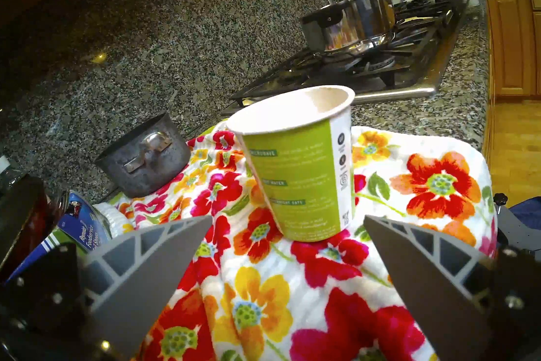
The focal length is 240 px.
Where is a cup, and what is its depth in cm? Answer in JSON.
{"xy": [299, 168], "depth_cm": 13.7}
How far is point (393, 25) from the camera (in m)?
0.446
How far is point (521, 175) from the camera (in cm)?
98.4
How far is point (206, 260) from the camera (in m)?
0.201
